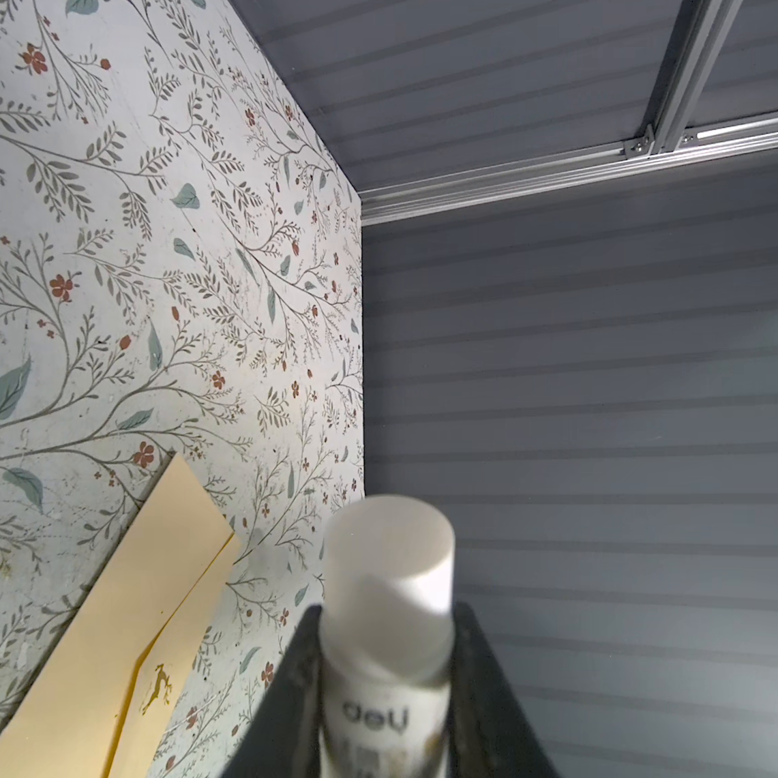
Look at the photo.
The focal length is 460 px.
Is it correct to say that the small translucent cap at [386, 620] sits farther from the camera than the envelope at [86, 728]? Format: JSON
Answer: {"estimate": "no"}
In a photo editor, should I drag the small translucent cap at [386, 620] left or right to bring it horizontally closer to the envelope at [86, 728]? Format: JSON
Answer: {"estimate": "left"}
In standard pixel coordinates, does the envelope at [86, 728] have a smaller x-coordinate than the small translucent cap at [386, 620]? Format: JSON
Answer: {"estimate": "yes"}
